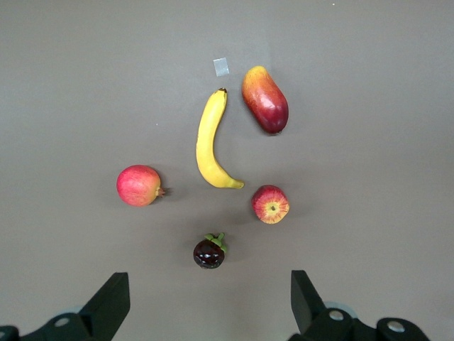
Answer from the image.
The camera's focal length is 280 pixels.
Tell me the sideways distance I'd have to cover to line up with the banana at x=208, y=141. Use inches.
1.1 to the left
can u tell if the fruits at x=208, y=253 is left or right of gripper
left
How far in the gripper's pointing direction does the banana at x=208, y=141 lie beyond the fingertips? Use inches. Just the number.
13.6
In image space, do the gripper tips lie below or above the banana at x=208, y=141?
below
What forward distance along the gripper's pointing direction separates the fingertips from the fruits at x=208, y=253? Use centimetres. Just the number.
35.1
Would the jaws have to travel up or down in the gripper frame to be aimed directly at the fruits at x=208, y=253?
down
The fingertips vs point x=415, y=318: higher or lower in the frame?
higher
